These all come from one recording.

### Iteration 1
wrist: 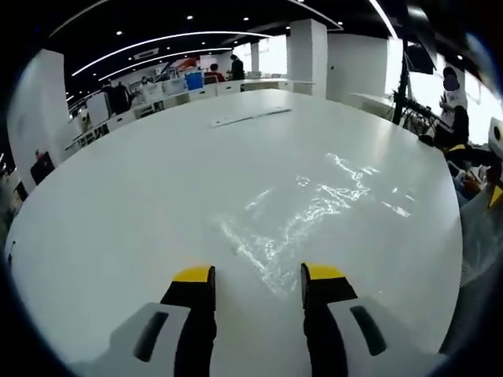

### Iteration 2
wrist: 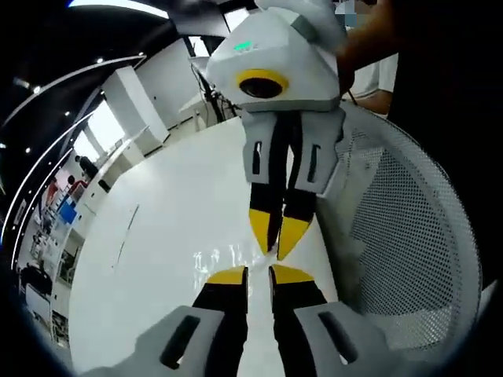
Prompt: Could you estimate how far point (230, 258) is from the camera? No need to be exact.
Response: 0.27 meters

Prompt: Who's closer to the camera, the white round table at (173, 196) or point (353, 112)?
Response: point (353, 112)

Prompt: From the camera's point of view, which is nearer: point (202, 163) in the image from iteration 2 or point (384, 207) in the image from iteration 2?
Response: point (384, 207) in the image from iteration 2

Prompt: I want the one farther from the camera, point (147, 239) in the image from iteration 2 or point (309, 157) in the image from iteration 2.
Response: point (147, 239) in the image from iteration 2

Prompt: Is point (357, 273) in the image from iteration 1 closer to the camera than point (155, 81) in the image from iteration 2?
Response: yes

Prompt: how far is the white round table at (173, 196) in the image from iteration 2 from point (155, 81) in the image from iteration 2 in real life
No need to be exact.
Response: 4.79 meters

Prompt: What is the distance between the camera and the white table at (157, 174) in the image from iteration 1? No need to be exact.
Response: 0.24 meters

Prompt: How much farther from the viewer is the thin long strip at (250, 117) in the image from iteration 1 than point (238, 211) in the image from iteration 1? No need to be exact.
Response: 0.27 meters

